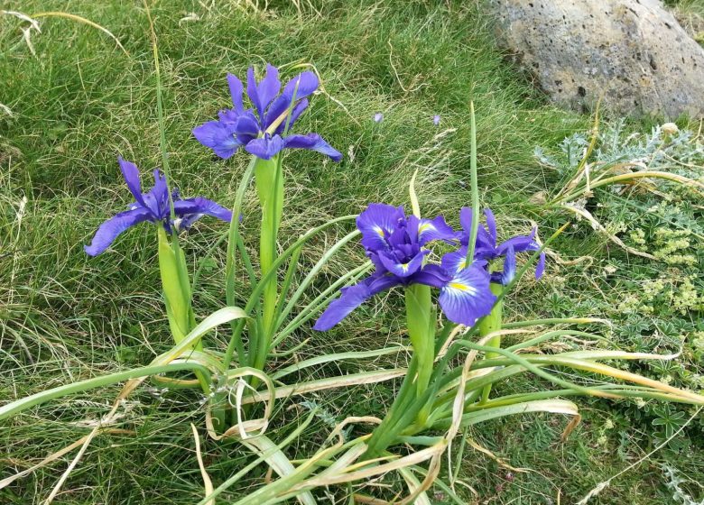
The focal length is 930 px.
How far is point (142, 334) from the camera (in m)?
1.044
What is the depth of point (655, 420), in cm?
108.5
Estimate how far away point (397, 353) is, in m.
1.099
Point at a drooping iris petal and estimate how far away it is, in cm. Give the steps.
Pixel: (353, 299)
Endpoints: (313, 326), (390, 275)
Span in the image = √((390 - 313)² + (326 - 275)²) = 92 px
True span ≈ 7.6 cm
Depth = focal length · true span / span in the image = 930 · 7.6 / 92 = 76.8 cm
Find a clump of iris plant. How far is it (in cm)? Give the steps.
Pixel: (269, 183)
Endpoints: (253, 381), (269, 64)
Span in the image = √((269 - 253)² + (381 - 64)²) = 317 px
True span ≈ 29.7 cm
Depth = focal length · true span / span in the image = 930 · 29.7 / 317 = 87.1 cm
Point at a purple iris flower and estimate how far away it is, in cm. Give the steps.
Pixel: (412, 267)
Endpoints: (366, 254), (487, 285)
Span in the image = √((487 - 366)² + (285 - 254)²) = 125 px
True span ≈ 10.4 cm
Depth = focal length · true span / span in the image = 930 · 10.4 / 125 = 77.4 cm
